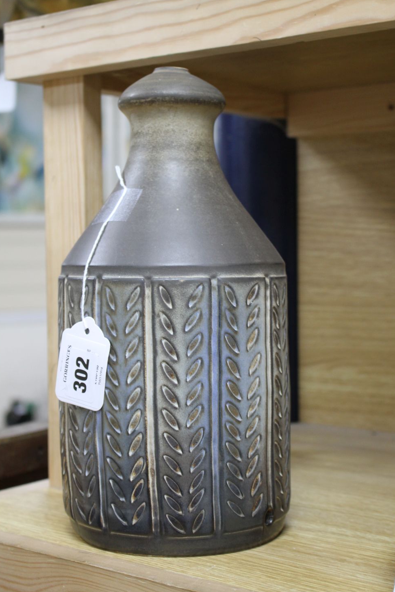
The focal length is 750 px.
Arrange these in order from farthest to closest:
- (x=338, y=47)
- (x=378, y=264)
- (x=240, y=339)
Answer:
(x=378, y=264) > (x=338, y=47) > (x=240, y=339)

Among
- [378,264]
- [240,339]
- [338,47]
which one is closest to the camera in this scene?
[240,339]

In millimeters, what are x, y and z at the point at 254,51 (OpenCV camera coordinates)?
(64, -275, 838)

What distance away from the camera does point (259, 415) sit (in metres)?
0.66

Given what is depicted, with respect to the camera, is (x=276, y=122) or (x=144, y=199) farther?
(x=276, y=122)

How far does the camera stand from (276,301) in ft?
2.24

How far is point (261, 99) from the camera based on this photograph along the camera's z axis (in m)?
1.17

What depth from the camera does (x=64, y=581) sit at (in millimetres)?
655

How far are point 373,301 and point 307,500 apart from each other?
0.48 m

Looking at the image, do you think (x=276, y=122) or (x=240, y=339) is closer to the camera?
(x=240, y=339)

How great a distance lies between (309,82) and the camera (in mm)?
1090

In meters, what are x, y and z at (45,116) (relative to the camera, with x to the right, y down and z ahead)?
(-0.18, -0.21, 0.87)

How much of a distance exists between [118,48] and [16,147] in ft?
5.80

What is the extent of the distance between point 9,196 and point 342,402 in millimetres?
1575

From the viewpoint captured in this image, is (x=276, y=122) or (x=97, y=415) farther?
(x=276, y=122)

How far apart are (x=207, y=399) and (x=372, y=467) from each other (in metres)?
0.41

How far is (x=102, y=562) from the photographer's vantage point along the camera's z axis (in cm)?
63

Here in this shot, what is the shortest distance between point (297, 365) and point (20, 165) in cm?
150

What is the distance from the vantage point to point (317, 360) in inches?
50.2

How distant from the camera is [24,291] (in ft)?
8.36

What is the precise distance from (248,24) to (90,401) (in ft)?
1.22

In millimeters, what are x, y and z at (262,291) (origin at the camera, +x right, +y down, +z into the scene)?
(58, -4, 662)

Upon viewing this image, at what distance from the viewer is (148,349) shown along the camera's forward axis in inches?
24.8
